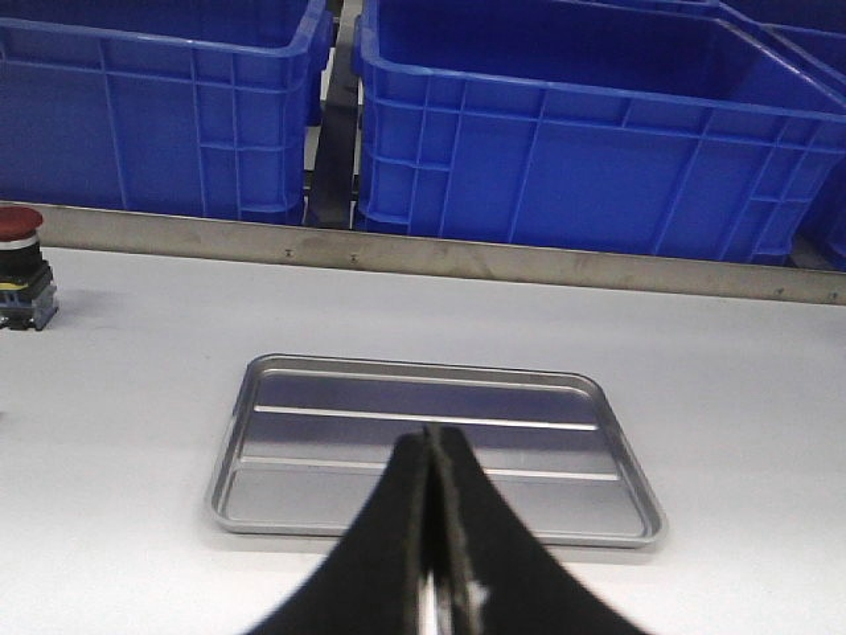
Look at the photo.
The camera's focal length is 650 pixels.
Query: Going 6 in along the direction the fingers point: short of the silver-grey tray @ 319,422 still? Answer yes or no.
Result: yes
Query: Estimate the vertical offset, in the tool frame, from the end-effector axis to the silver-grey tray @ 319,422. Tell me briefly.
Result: It's 13.5 cm down in the gripper's frame.
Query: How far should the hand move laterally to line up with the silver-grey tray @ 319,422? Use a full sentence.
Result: To be in line with the silver-grey tray @ 319,422, the fingertips should slide 6.5 cm left.
